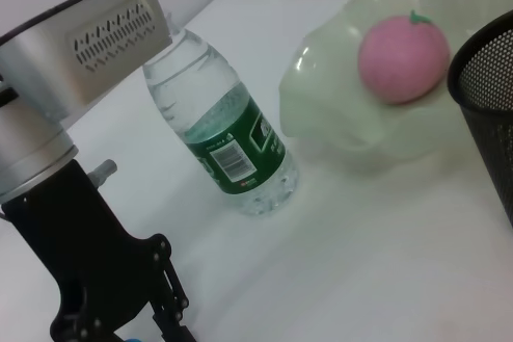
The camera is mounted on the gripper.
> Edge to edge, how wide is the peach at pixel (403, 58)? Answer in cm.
About 6.5cm
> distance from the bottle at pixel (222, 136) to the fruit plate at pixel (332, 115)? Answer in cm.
About 10.1cm
